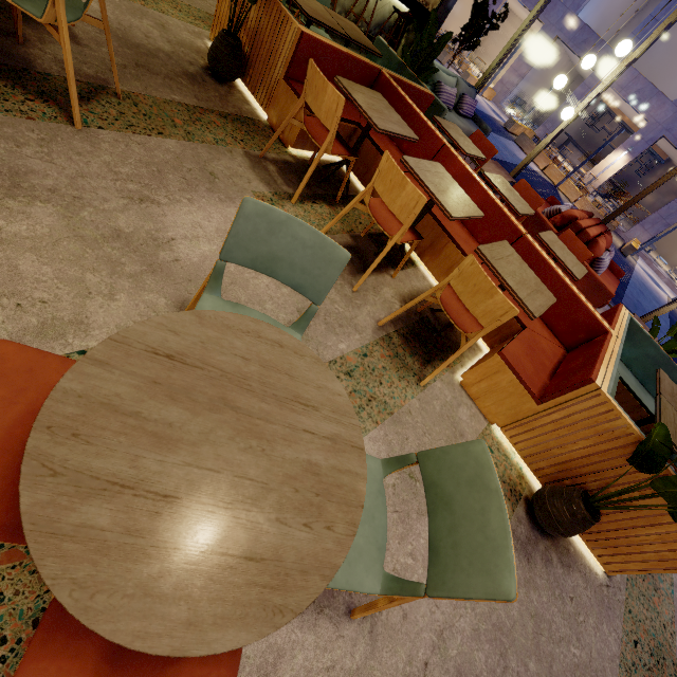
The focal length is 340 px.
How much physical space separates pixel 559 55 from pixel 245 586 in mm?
30084

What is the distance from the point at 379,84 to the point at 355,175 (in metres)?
1.01

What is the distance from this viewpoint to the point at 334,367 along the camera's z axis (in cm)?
214

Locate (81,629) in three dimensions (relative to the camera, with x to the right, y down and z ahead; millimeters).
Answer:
(-554, 630, 731)

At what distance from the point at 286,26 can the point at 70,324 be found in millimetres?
3125

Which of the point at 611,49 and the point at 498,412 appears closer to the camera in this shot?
the point at 498,412

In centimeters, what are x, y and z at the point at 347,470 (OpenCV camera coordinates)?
(2, 36, 92)

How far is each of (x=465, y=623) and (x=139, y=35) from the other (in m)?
4.93

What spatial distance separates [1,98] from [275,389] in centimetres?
246

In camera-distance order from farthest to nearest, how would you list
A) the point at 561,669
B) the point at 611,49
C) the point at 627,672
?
1. the point at 611,49
2. the point at 627,672
3. the point at 561,669

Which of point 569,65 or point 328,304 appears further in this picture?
point 569,65

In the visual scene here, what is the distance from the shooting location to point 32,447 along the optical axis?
2.00ft

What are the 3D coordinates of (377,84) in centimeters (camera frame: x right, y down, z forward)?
(42, -278, 370)

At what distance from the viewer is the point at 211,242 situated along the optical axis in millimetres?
2146

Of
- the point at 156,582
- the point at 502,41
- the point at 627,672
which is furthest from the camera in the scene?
the point at 502,41

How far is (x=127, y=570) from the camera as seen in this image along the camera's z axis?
0.59 m

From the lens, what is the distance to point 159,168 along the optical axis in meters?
2.25

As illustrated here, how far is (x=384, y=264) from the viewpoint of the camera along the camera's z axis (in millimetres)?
3125

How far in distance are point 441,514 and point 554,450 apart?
1757mm

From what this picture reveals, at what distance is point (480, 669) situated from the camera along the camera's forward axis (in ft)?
5.31

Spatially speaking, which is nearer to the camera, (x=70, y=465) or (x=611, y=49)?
(x=70, y=465)

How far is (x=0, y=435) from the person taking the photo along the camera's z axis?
2.72 feet

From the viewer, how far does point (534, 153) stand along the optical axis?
709cm
